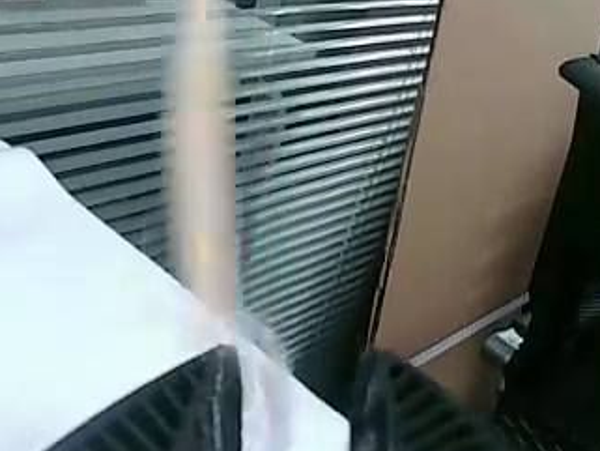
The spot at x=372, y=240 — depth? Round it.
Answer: 125 cm
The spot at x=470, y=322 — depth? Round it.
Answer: 140 cm
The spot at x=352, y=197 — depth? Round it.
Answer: 117 cm
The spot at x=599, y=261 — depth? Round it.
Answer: 62 cm
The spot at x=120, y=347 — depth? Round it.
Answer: 51 cm
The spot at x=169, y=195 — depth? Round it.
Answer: 91 cm
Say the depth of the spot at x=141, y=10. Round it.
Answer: 77 cm
